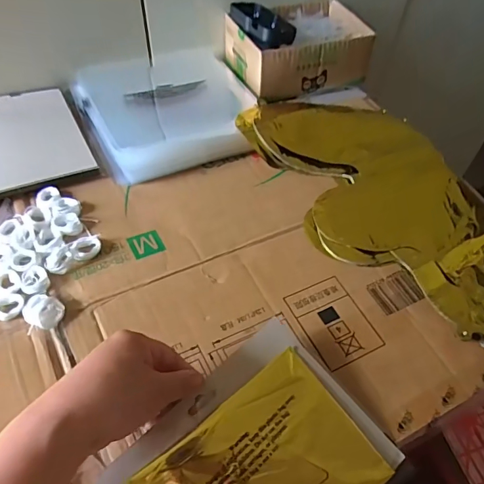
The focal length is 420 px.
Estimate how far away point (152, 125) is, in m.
0.559
